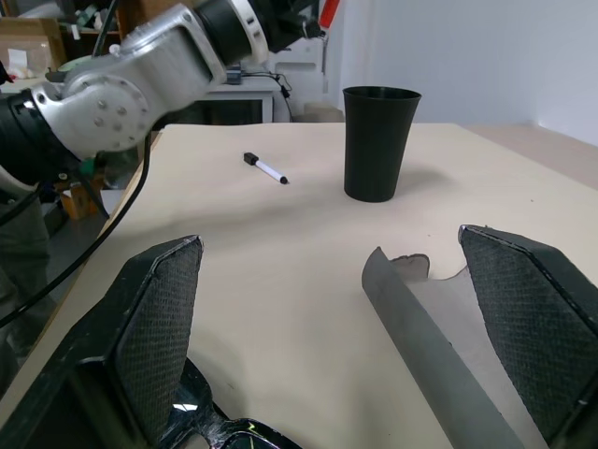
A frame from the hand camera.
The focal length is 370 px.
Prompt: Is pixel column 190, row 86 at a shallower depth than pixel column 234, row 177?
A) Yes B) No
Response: A

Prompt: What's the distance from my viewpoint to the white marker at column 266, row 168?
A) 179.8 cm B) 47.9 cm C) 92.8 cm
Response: B

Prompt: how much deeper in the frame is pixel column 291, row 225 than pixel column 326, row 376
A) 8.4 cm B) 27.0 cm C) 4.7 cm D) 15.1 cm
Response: D

